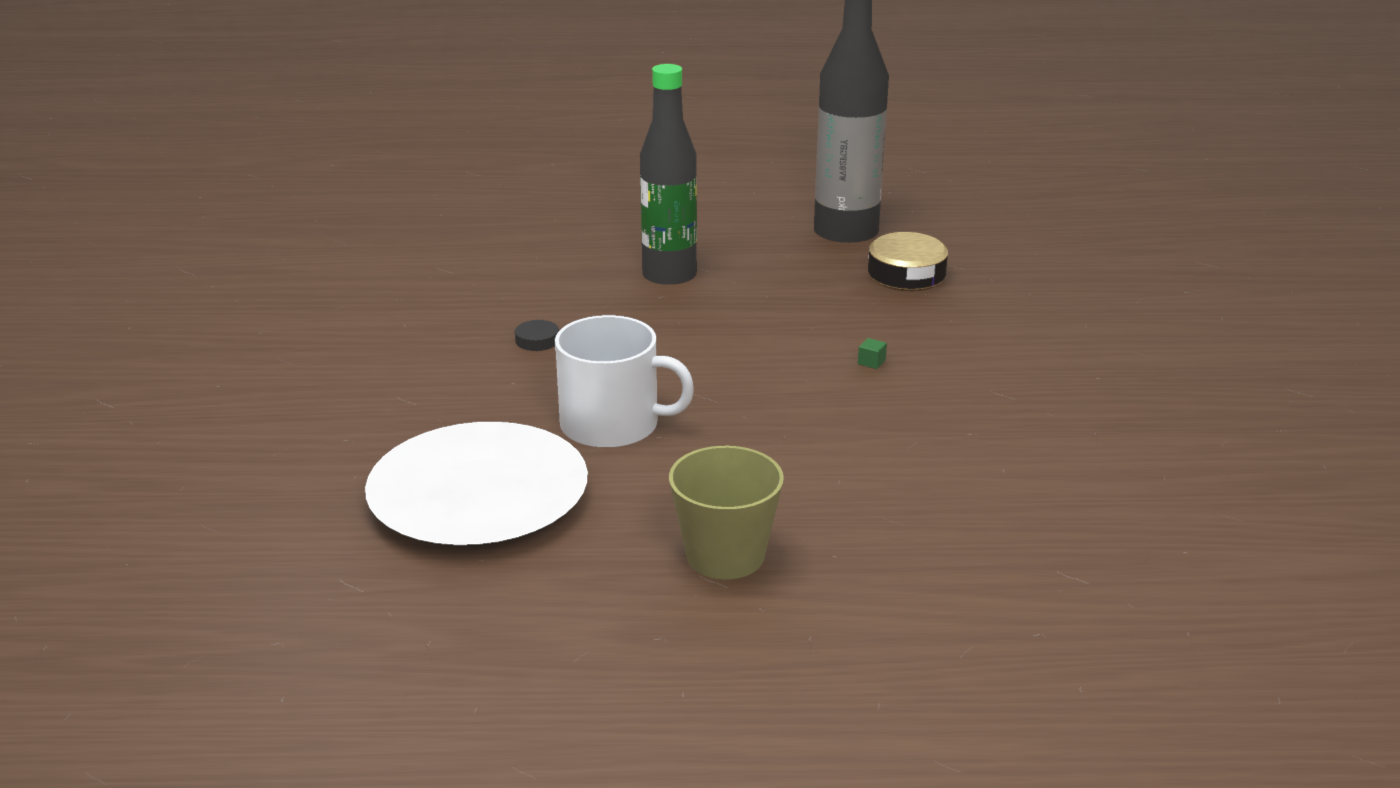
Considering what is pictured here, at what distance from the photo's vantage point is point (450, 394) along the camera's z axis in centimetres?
141.6

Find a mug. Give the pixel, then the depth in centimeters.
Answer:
(612, 387), 130.5 centimeters

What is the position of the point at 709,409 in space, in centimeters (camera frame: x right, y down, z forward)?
(0.9, 1.4, 139.2)

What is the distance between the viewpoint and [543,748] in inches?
39.71

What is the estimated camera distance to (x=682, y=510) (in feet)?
3.752

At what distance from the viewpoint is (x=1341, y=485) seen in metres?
1.282

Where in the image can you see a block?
(872, 353)

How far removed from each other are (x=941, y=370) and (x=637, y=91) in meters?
0.883

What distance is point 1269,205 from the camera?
5.919 ft

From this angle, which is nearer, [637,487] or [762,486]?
[762,486]

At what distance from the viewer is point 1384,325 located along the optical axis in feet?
5.040

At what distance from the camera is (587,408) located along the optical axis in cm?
131.8

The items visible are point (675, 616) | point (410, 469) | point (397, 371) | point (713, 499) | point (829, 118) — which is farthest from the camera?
point (829, 118)

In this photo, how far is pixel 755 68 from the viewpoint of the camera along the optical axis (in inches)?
88.72

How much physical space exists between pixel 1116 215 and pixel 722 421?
0.669 meters

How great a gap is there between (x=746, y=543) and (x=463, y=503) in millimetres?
258

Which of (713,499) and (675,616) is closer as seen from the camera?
(675,616)

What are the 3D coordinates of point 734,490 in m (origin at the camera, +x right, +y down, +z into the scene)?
(0.028, 0.078, 1.205)

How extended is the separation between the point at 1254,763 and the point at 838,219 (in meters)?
0.859
